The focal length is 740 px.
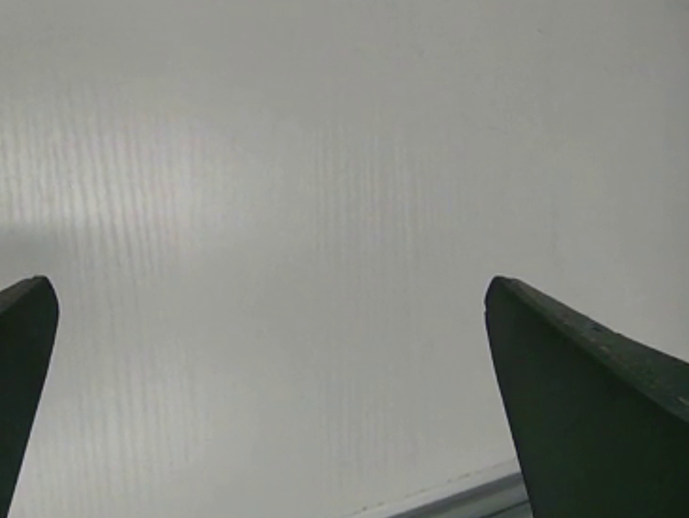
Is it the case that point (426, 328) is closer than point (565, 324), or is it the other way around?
point (565, 324)

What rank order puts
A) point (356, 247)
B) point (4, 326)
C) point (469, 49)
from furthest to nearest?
point (469, 49) → point (356, 247) → point (4, 326)

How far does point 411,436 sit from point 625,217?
191 mm

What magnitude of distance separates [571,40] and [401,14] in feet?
0.391

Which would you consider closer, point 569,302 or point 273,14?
point 273,14

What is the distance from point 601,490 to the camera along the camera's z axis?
103mm

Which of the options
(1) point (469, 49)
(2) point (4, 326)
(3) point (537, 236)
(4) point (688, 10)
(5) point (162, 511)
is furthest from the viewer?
(4) point (688, 10)

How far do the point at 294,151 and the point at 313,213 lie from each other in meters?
0.028

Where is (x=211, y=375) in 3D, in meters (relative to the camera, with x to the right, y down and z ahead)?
(-0.055, 0.047, 0.291)

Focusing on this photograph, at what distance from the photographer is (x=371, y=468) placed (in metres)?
0.346

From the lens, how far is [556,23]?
39.1 centimetres

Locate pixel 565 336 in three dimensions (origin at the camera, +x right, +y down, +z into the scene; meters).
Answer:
(0.032, 0.012, 0.115)

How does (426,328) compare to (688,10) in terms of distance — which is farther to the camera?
(688,10)

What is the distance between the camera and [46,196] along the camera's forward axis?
9.59 inches

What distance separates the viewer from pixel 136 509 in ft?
0.910

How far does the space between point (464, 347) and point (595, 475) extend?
0.270 meters

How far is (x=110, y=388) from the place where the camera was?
266 millimetres

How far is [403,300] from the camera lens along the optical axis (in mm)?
347

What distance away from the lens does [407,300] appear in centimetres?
34.8

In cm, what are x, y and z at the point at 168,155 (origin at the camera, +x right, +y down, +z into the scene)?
(-6.8, -3.8, 26.9)

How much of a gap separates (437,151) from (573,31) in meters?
0.118

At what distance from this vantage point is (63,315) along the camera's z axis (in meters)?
0.252
